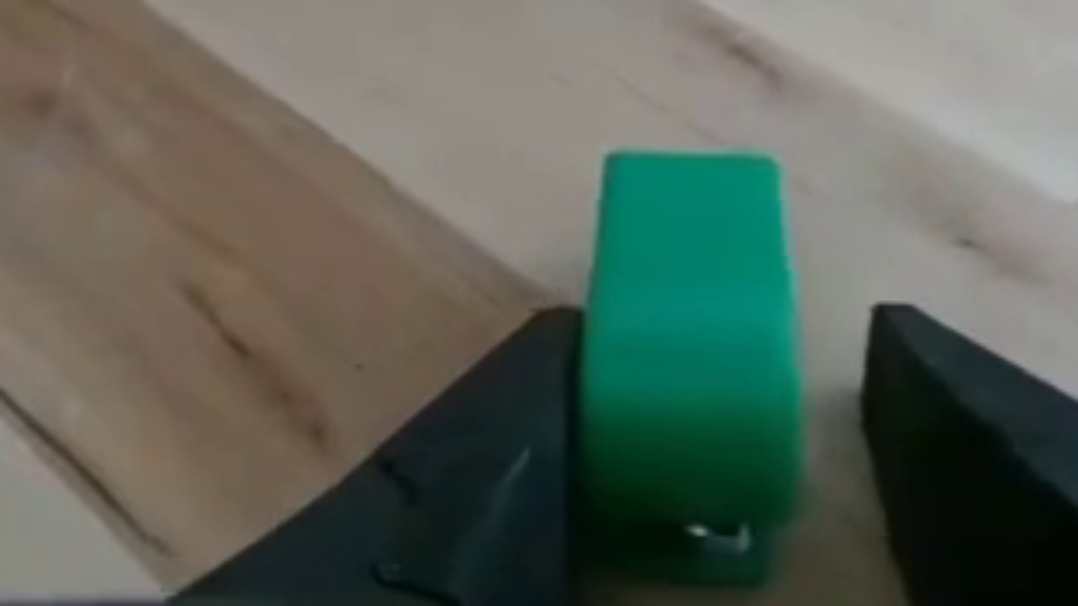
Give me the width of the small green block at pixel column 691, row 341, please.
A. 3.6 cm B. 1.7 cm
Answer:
B.
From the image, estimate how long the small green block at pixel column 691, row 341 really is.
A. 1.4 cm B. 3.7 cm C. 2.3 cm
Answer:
B.
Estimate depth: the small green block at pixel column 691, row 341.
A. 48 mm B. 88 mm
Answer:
B.
